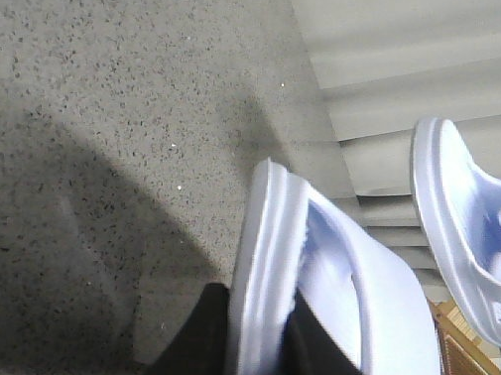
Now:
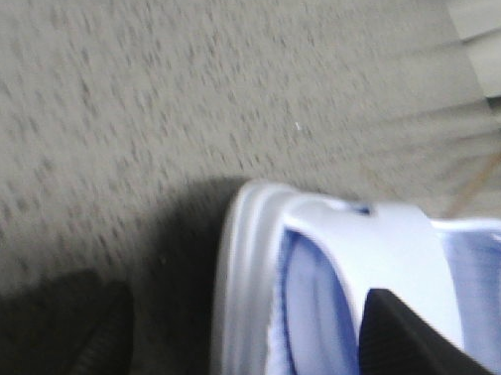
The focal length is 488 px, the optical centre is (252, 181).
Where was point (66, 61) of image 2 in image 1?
[9, 38]
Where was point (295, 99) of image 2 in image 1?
[174, 126]
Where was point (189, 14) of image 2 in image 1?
[102, 40]
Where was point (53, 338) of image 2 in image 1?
on the gripper
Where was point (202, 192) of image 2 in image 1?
[85, 159]
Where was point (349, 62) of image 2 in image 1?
[227, 117]
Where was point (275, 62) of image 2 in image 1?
[163, 94]
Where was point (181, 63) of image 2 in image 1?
[88, 68]
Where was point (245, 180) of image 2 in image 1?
[120, 164]
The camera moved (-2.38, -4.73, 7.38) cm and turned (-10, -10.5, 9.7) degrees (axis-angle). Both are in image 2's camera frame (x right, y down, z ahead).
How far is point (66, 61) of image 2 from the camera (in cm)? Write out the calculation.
Same point in image 1: (9, 38)
Lens distortion: small
Corrected for the turn = (9, 38) rotated by (10, 10.5, -9.7) degrees = (75, -9)
Shift in y = -9 - 61 = -70 px
Pixels from centre = -9 - 181 = -190 px
Depth = (focal length · move down - pixels from centre · move ahead) / shift = (488 · (-4.73) - (-190) · 7.38) / (-70) = (-2308.24 - (-1402.2)) / (-70) = -906.04 / (-70) = 12.9 cm
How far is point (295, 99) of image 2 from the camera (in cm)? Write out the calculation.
Same point in image 1: (174, 126)
Lens distortion: small
Corrected for the turn = (174, 126) rotated by (10, 10.5, -9.7) degrees = (247, 46)
Shift in y = 46 - 99 = -53 px
Pixels from centre = 46 - 181 = -135 px
Depth = (focal length · move down - pixels from centre · move ahead) / shift = (488 · (-4.73) - (-135) · 7.38) / (-53) = (-2308.24 - (-996.3)) / (-53) = -1311.94 / (-53) = 24.8 cm
